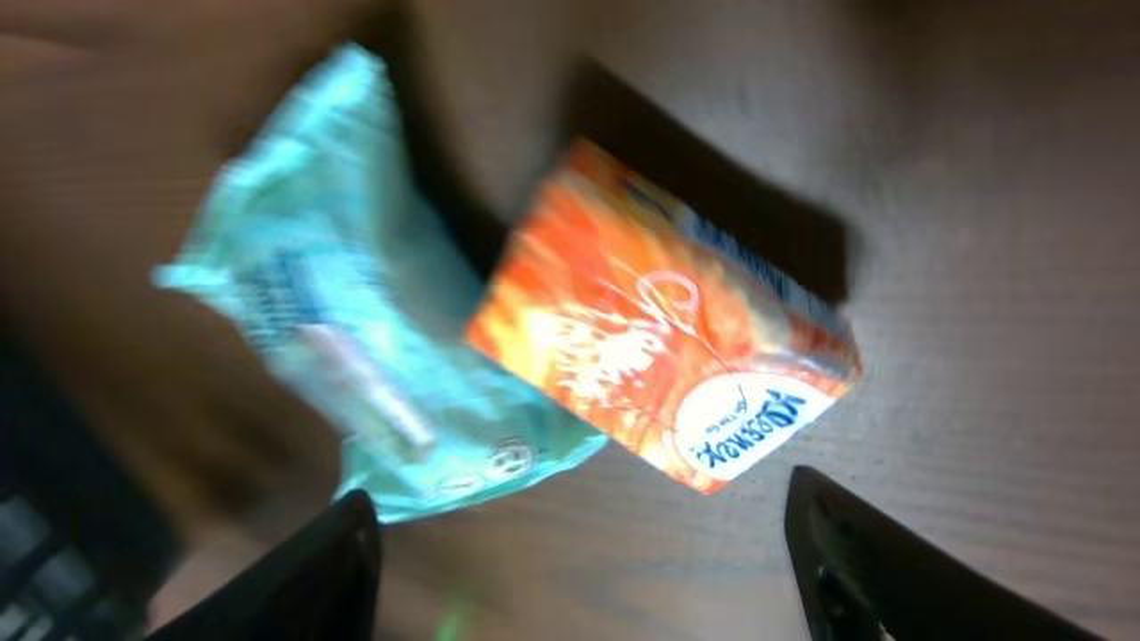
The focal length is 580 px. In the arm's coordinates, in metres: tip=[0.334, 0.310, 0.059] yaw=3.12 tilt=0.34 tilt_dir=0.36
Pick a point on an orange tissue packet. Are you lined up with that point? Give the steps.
Orange tissue packet: pixel (638, 317)
Going straight down, the gripper lands at: (623, 382)
Offset right in the picture ≈ 0.002 m
Offset up in the picture ≈ 0.017 m
Picture right, in the arm's axes = (cos(yaw), sin(yaw)) = (cos(3.12), sin(3.12)) = (-1.000, 0.022)
Picture up, in the arm's axes = (-sin(yaw), cos(yaw)) = (-0.022, -1.000)
Move = offset right · picture right + offset up · picture up = 0.002 · (-1.000, 0.022) + 0.017 · (-0.022, -1.000) = (-0.002, -0.017) m
Target = tip + move = (0.334, 0.310) + (-0.002, -0.017) = (0.332, 0.293) m
Distance to move = √((-0.002)² + (-0.017)²) = 0.017 m
Lined up (within 0.02 m)? 0.017 < 0.02, so yes
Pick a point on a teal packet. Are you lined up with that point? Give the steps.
Teal packet: pixel (317, 255)
Going straight down, the gripper lands at: (623, 382)
Offset right in the picture ≈ -0.066 m
Offset up in the picture ≈ 0.026 m
Picture right, in the arm's axes = (cos(yaw), sin(yaw)) = (cos(3.12), sin(3.12)) = (-1.000, 0.022)
Picture up, in the arm's axes = (-sin(yaw), cos(yaw)) = (-0.022, -1.000)
Move = offset right · picture right + offset up · picture up = -0.066 · (-1.000, 0.022) + 0.026 · (-0.022, -1.000) = (0.065, -0.027) m
Target = tip + move = (0.334, 0.310) + (0.065, -0.027) = (0.399, 0.283) m
Distance to move = √(0.065² + (-0.027)²) = 0.070 m
Lined up (within 0.02 m)? 0.070 ≥ 0.02, so no
